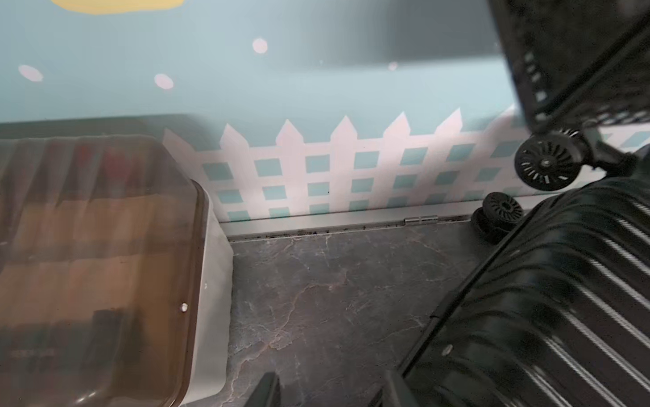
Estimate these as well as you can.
Input: Which one is deeper in the image, the spot at pixel (80, 36) or the spot at pixel (450, 395)?
(A) the spot at pixel (80, 36) (B) the spot at pixel (450, 395)
Output: A
Input: Farther one, the spot at pixel (122, 244) or the spot at pixel (243, 119)?
(A) the spot at pixel (243, 119) (B) the spot at pixel (122, 244)
Output: A
Input: Range to the spot at pixel (221, 374)?
(A) 17.7 cm (B) 30.6 cm (C) 10.2 cm
Output: B
Input: The spot at pixel (177, 135) further away than the spot at pixel (221, 46)?
(A) Yes (B) No
Output: A
